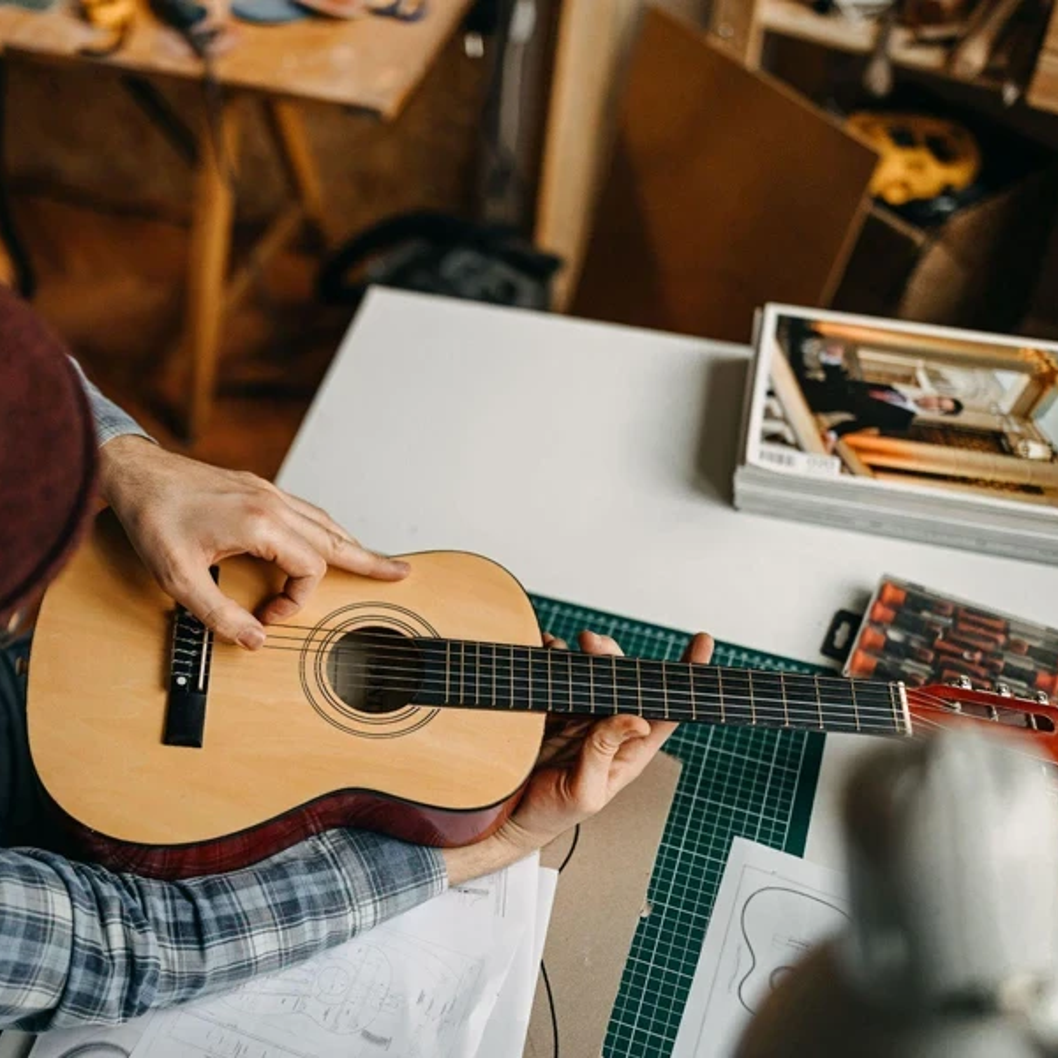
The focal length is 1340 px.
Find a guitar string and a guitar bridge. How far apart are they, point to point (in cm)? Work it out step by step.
Guitar string: pixel (667, 695), depth ~ 92.7 cm
Guitar bridge: pixel (187, 679), depth ~ 95.5 cm
Difference across the image ~ 33.5 cm
Depth difference = 95.5 - 92.7 = 2.8 cm
Straight-line distance = sqrt(difference across the image**2 + depth difference**2) = sqrt(33.5**2 + 2.8**2) = 33.6 cm
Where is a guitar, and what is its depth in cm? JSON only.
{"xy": [372, 706], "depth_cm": 96.3}
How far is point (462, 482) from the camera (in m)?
1.117
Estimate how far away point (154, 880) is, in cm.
90.8
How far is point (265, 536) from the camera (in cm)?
95.9
